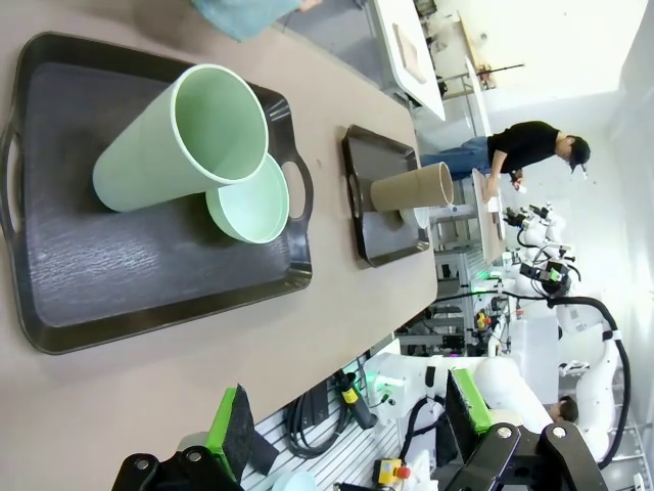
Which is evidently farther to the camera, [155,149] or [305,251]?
[305,251]

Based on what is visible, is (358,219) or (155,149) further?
(358,219)

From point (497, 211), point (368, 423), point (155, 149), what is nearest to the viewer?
point (155, 149)

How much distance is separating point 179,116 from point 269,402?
37.0cm

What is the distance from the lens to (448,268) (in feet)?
8.47

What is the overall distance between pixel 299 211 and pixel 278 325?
7.01 inches

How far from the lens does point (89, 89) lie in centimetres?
29.0

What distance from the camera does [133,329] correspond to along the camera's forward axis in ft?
0.98

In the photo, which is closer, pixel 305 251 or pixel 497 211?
pixel 305 251

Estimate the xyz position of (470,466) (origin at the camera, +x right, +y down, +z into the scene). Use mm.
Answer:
(35, 52, 75)

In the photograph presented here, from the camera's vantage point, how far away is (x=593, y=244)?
155.37 inches

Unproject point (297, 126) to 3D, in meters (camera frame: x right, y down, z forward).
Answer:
(-0.048, -0.205, 0.584)

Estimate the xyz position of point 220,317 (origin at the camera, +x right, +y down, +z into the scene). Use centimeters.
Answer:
(-12.5, 7.7, 42.0)

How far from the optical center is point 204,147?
0.964 feet

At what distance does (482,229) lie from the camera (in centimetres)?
225.4

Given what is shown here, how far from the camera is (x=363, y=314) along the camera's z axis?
2.317ft

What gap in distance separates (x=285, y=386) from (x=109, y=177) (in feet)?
1.19

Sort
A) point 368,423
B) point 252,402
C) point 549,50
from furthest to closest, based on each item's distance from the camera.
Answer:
point 549,50
point 368,423
point 252,402

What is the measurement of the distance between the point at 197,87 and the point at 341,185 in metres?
0.46

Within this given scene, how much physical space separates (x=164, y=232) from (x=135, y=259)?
4.5 centimetres

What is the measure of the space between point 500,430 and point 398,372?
954 millimetres

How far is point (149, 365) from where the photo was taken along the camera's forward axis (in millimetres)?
334

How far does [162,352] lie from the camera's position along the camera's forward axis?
349 millimetres
